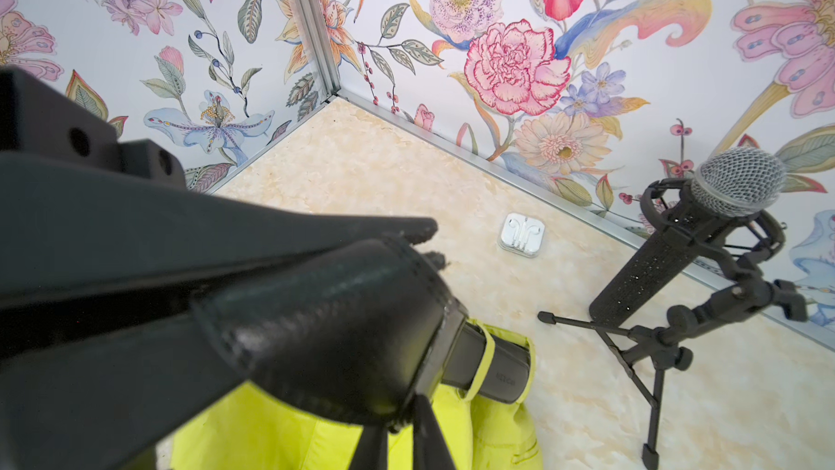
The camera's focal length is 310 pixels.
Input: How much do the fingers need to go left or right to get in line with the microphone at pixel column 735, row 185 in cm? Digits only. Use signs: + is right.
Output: 25.4
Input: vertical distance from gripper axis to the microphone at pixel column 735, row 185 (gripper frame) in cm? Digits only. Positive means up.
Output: 1.7
